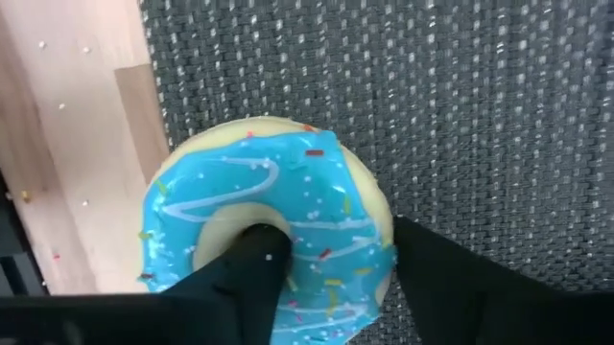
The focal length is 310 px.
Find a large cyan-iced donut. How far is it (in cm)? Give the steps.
Position in the image: (265, 171)
Edges: (153, 182), (391, 271)
Size in pixels = sqrt((391 - 153)^2 + (271 - 182)^2) = 254 px
True size: about 7.0 cm
Distance from the camera = focal length * true size / size in pixels = 310 * 7.0 / 254 = 8.5 cm
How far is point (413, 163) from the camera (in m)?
0.104
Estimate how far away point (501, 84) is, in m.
0.097
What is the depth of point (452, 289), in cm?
6.9
